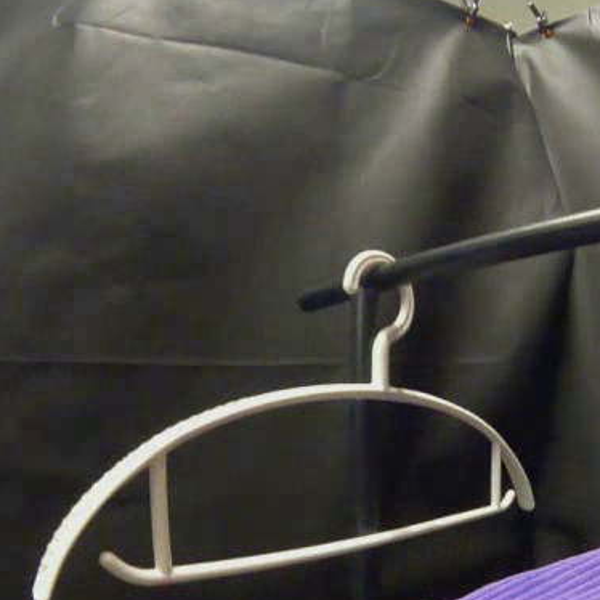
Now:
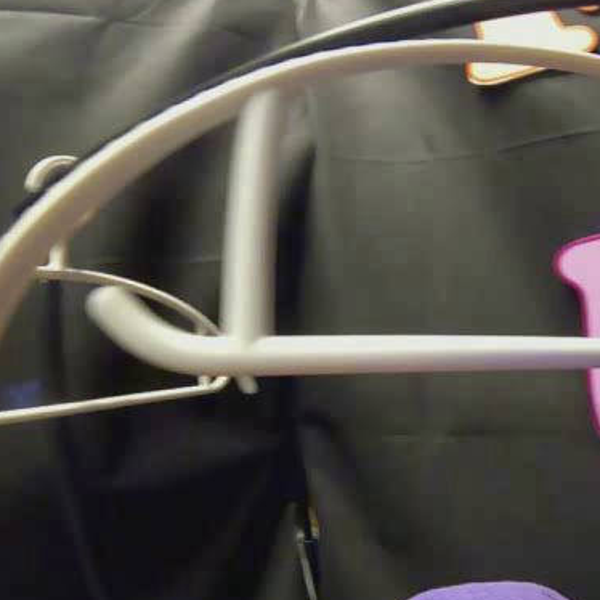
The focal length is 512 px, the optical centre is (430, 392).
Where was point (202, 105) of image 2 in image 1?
moved
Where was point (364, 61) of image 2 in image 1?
moved
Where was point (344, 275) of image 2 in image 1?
out of view
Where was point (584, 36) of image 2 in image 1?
out of view
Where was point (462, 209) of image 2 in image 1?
out of view
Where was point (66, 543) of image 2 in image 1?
out of view
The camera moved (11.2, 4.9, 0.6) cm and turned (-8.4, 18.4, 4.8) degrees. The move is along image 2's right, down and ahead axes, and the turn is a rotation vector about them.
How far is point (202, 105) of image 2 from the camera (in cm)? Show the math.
Same point in image 1: it moved, so can't triangulate
Depth: about 7.3 cm
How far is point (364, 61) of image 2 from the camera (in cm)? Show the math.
Same point in image 1: it moved, so can't triangulate
Depth: about 8.2 cm
